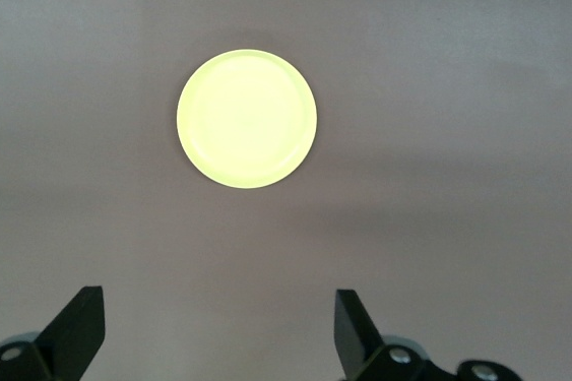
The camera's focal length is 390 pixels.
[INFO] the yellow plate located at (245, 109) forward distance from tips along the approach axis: 0.379 m
